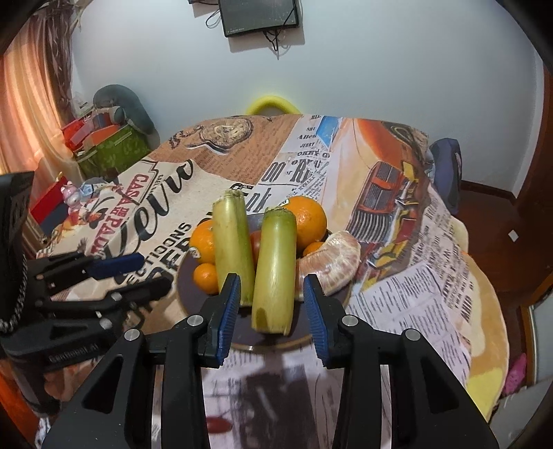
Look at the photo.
Which is at a greater distance from the camera, pixel (321, 374) or pixel (400, 114)?
Answer: Of pixel (321, 374) and pixel (400, 114), the more distant from the viewpoint is pixel (400, 114).
I want to know how far pixel (169, 221) is from the camera. I need it in cm.
Answer: From where the picture was taken, pixel (169, 221) is about 33.3 centimetres away.
Tell me if pixel (303, 345) is beyond 8 centimetres from the camera.
Answer: yes
depth from camera for pixel (120, 140)
I need it in cm.
Answer: The z-distance from the camera to pixel (120, 140) is 114.1 centimetres.
What's the depth to pixel (212, 340) (cm)?
Answer: From where the picture was taken, pixel (212, 340) is about 6.9 centimetres away.
What's the distance to pixel (177, 361) from the camera position (cm)?
Answer: The depth at pixel (177, 361) is 5.5 centimetres.
